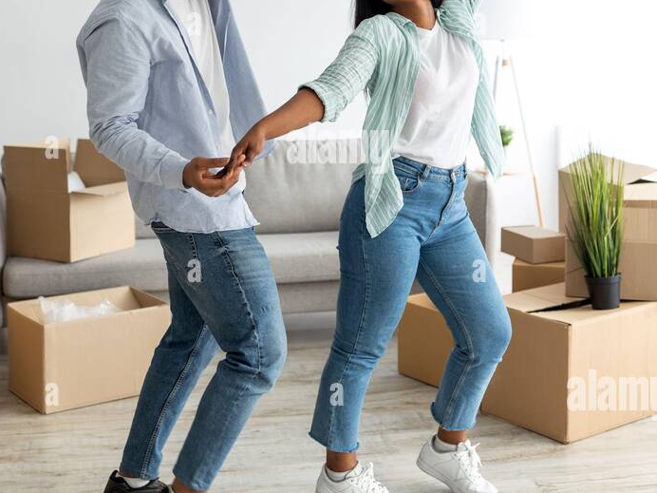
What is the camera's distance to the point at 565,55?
572 centimetres

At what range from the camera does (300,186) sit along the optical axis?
14.2 ft

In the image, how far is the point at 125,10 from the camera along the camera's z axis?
2024mm

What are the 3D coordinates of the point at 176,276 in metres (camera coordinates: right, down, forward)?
(-0.31, 0.06, 2.26)

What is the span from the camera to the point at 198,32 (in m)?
2.19

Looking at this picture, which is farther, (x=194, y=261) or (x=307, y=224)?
(x=307, y=224)

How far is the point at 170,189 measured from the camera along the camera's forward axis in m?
2.07

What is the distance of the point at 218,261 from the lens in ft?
6.95

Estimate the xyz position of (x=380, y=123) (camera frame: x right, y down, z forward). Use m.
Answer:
(0.11, -0.26, 2.33)

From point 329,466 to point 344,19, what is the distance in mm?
3299

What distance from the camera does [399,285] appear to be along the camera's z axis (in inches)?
93.7

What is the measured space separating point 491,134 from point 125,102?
913mm

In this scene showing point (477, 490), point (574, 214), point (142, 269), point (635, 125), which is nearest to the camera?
point (477, 490)

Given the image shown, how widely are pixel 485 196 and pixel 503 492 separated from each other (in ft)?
5.21

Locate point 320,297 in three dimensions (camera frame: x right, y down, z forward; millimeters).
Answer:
(-29, 184, 4008)

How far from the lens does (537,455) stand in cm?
294

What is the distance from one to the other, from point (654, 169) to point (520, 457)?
1227 mm

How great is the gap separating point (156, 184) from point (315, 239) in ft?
6.90

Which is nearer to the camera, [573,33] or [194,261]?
[194,261]

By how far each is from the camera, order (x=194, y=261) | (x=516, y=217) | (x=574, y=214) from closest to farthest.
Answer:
(x=194, y=261), (x=574, y=214), (x=516, y=217)

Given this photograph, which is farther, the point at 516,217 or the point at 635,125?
the point at 516,217

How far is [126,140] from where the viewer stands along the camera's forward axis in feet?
6.37

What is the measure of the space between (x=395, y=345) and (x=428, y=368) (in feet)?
1.60
